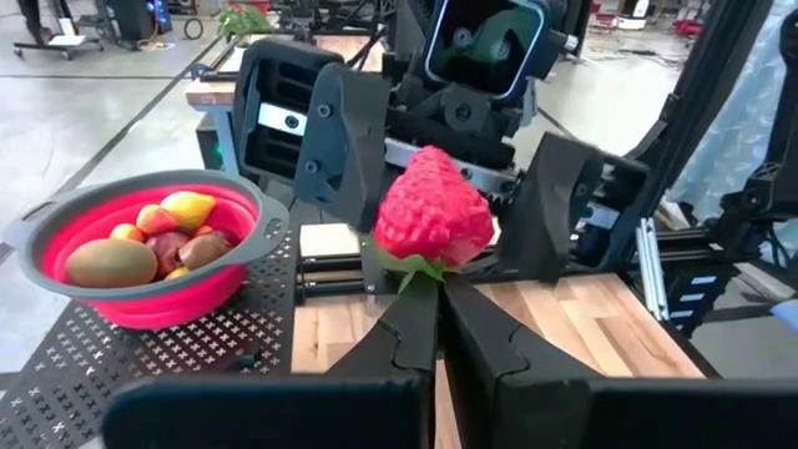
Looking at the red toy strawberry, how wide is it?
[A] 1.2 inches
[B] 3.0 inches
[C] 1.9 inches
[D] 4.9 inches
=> [A]
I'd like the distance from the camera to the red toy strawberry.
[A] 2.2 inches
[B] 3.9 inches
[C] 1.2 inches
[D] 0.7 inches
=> [B]
